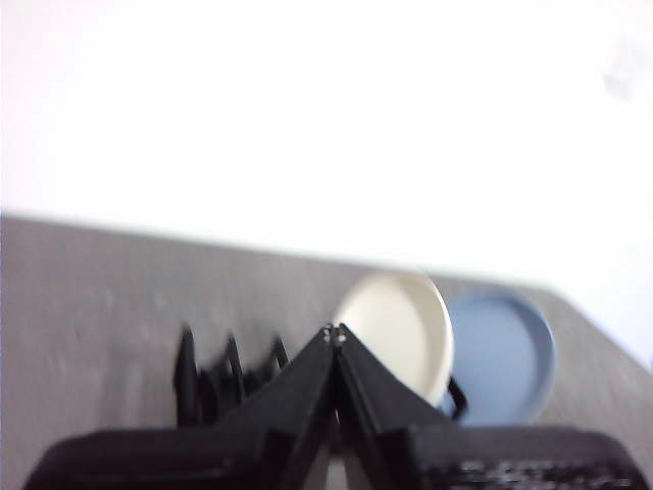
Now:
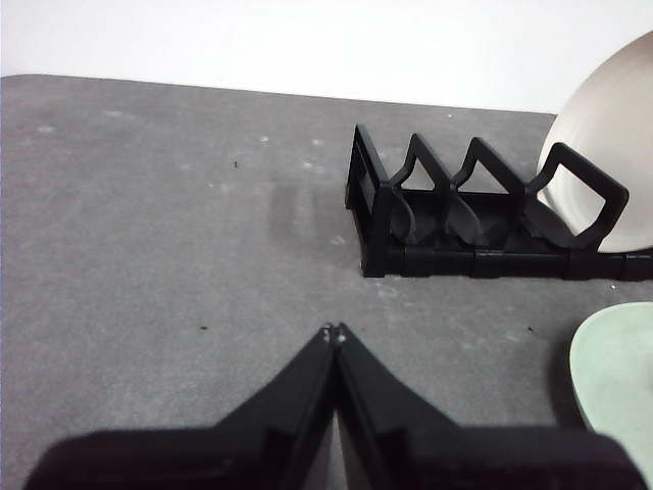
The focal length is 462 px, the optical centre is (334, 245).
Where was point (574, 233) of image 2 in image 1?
hidden
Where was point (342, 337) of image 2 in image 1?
on the gripper
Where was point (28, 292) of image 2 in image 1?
out of view
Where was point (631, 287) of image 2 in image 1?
hidden
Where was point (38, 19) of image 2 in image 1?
out of view
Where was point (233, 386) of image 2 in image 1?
out of view
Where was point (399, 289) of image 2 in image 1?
hidden
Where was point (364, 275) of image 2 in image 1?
hidden
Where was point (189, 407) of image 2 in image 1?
out of view
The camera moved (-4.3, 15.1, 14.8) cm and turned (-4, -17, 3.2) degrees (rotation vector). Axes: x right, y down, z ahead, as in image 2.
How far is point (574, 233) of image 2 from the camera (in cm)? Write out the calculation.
In image 1: hidden, so can't triangulate
Estimated depth ≈ 40.3 cm
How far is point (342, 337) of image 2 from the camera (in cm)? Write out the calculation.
In image 1: it moves with the camera, so can't triangulate
Estimated depth ≈ 11.9 cm
